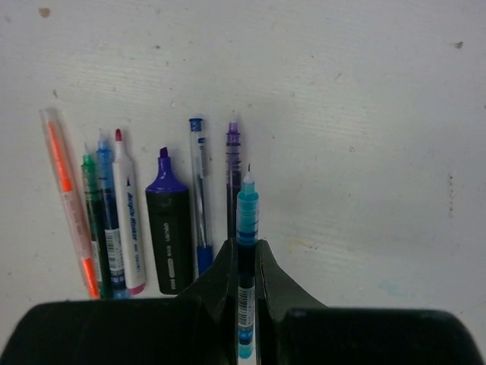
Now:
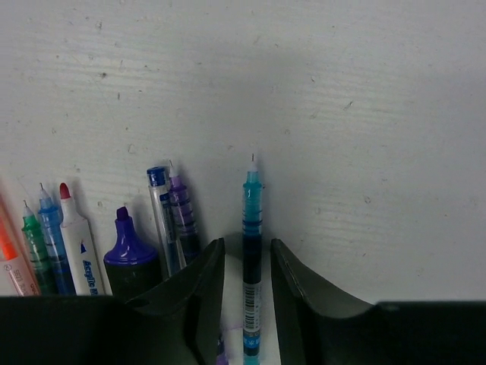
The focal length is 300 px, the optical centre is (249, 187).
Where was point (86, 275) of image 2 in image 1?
[128, 205]
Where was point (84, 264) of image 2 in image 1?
[128, 195]
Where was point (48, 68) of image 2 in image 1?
[115, 41]
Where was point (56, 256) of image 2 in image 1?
[105, 189]
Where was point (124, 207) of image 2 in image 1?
[165, 148]
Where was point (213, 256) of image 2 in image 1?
on the gripper
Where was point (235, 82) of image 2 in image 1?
[255, 56]
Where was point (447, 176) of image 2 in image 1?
[409, 132]
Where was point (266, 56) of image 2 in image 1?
[278, 38]
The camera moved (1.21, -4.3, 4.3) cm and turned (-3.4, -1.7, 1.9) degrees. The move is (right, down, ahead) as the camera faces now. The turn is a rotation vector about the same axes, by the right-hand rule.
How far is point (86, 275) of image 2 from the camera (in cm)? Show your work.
Same point in image 1: (128, 205)
Lens distortion: small
Corrected for the turn = (128, 205) rotated by (3.4, 1.7, -1.9) degrees = (139, 191)
Disparity in y = 191 - 275 = -84 px
Pixels from centre = 191 - 187 = 4 px
Depth = (focal length · move down - pixels from centre · move ahead) / disparity = (300 · (-4.3) - 4 · 4.3) / (-84) = (-1290 - 17.2) / (-84) = -1307.2 / (-84) = 15.6 cm
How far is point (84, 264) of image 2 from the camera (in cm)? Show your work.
Same point in image 1: (128, 195)
Lens distortion: small
Corrected for the turn = (128, 195) rotated by (3.4, 1.7, -1.9) degrees = (138, 181)
Disparity in y = 181 - 264 = -83 px
Pixels from centre = 181 - 187 = -6 px
Depth = (focal length · move down - pixels from centre · move ahead) / disparity = (300 · (-4.3) - (-6) · 4.3) / (-83) = (-1290 - (-25.8)) / (-83) = -1264.2 / (-83) = 15.2 cm
